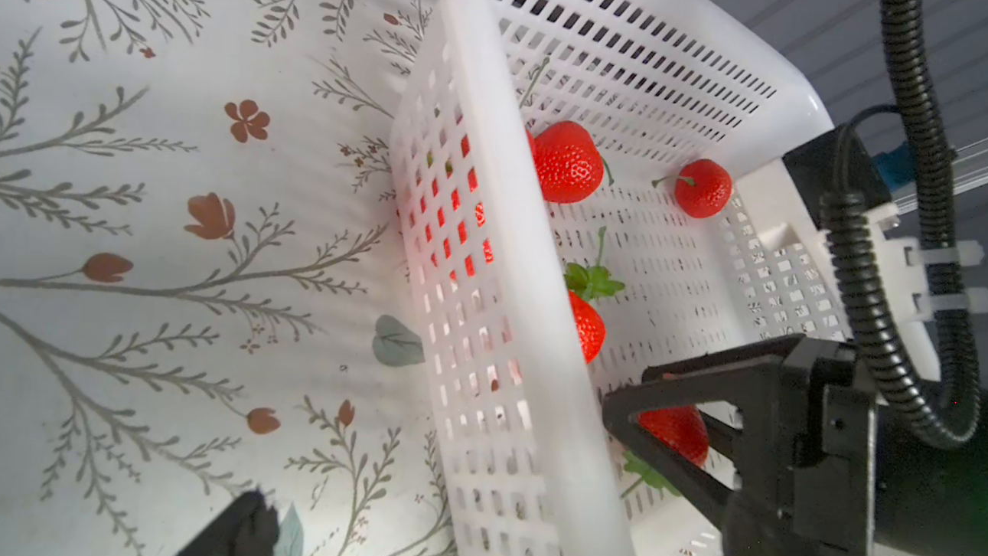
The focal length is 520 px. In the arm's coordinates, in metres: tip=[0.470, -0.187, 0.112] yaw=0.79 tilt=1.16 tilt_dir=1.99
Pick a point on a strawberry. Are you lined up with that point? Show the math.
Strawberry: at (702, 184)
Going straight down, the gripper lands at: (301, 535)
Gap right in the image ≈ 0.231 m
Gap up in the image ≈ 0.204 m
Image right, in the arm's axes = (cos(yaw), sin(yaw)) = (cos(0.79), sin(0.79)) = (0.704, 0.710)
Image up, in the arm's axes = (-sin(yaw), cos(yaw)) = (-0.710, 0.704)
Move = gap right · image right + gap up · image up = 0.231 · (0.704, 0.710) + 0.204 · (-0.710, 0.704) = (0.018, 0.308) m
Goal = tip + move = (0.470, -0.187) + (0.018, 0.308) = (0.488, 0.121) m
Length of the move = √(0.018² + 0.308²) = 0.309 m
Lined up (within 0.02 m)? 0.309 ≥ 0.02, so no
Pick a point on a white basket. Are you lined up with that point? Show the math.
White basket: at (671, 82)
Going straight down, the gripper lands at: (301, 535)
Gap right in the image ≈ 0.135 m
Gap up in the image ≈ 0.201 m
Image right, in the arm's axes = (cos(yaw), sin(yaw)) = (cos(0.79), sin(0.79)) = (0.704, 0.710)
Image up, in the arm's axes = (-sin(yaw), cos(yaw)) = (-0.710, 0.704)
Move = gap right · image right + gap up · image up = 0.135 · (0.704, 0.710) + 0.201 · (-0.710, 0.704) = (-0.048, 0.237) m
Goal = tip + move = (0.470, -0.187) + (-0.048, 0.237) = (0.422, 0.050) m
Length of the move = √((-0.048)² + 0.237²) = 0.242 m
Lined up (within 0.02 m)? 0.242 ≥ 0.02, so no
